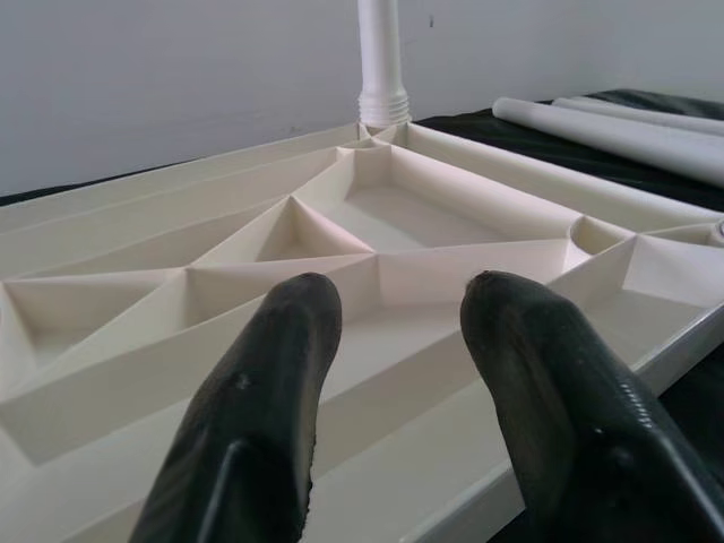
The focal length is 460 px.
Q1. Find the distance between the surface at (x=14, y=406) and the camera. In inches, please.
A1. 6.3

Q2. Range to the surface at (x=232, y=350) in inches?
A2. 2.7

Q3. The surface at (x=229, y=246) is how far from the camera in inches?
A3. 9.7

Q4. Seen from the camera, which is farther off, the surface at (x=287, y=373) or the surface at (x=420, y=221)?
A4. surface at (x=420, y=221)

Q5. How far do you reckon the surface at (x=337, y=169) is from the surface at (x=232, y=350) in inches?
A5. 12.2

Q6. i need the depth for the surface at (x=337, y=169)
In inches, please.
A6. 14.4

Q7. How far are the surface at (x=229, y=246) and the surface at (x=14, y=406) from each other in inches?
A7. 4.6

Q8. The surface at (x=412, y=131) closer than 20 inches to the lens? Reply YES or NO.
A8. YES.

